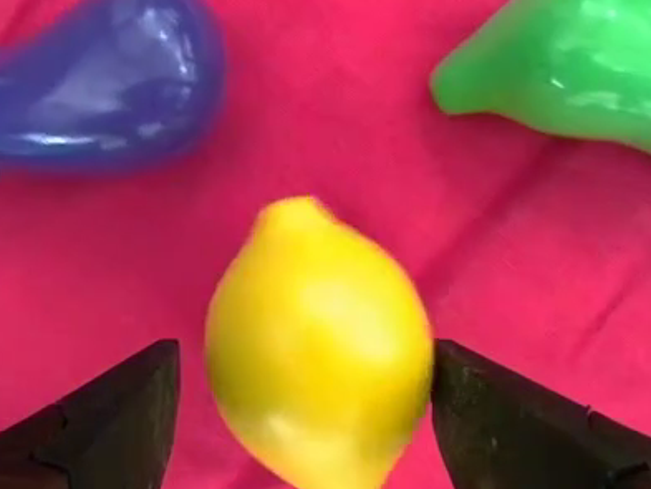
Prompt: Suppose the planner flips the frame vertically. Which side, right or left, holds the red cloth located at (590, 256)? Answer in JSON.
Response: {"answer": "right"}

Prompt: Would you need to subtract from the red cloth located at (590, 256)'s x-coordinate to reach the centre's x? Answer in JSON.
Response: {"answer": "yes"}

